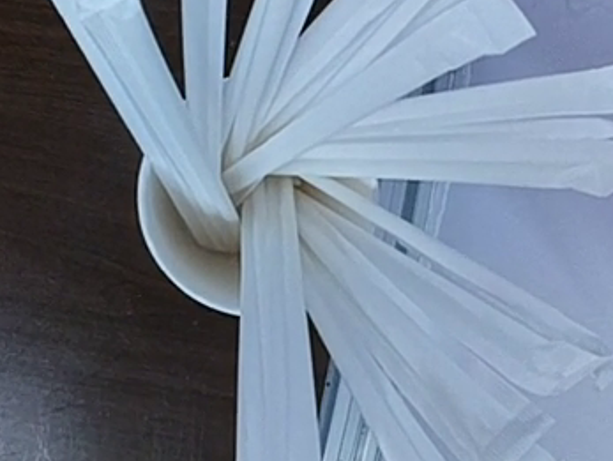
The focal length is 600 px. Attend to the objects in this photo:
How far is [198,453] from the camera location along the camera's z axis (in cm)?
32.6

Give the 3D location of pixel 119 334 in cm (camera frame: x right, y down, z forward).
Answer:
(-10.1, 5.7, 31.1)

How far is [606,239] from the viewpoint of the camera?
23.6 centimetres

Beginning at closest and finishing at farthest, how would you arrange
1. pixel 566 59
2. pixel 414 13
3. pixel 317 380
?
pixel 414 13, pixel 566 59, pixel 317 380

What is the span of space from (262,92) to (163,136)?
32 mm

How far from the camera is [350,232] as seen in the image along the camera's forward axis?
0.627ft

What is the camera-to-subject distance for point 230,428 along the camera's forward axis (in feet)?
1.08

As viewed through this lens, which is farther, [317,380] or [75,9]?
[317,380]

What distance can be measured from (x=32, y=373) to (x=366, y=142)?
23.3 cm

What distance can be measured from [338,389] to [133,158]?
6.93 inches

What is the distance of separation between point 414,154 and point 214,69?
0.06 metres

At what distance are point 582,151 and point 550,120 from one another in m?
0.01

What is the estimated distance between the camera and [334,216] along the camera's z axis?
19.7cm

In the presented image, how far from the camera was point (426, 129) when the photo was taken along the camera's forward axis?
0.548 ft

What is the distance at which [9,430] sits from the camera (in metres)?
0.30

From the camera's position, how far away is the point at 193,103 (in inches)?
6.74

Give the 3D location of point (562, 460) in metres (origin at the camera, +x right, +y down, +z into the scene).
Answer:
(0.111, 0.100, 0.232)

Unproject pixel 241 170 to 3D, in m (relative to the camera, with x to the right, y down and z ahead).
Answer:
(-0.022, -0.020, 0.198)

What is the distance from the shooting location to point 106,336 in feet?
1.02

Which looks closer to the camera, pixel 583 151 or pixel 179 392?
pixel 583 151

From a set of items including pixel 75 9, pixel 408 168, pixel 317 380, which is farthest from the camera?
pixel 317 380

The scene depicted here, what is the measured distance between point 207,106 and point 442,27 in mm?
74
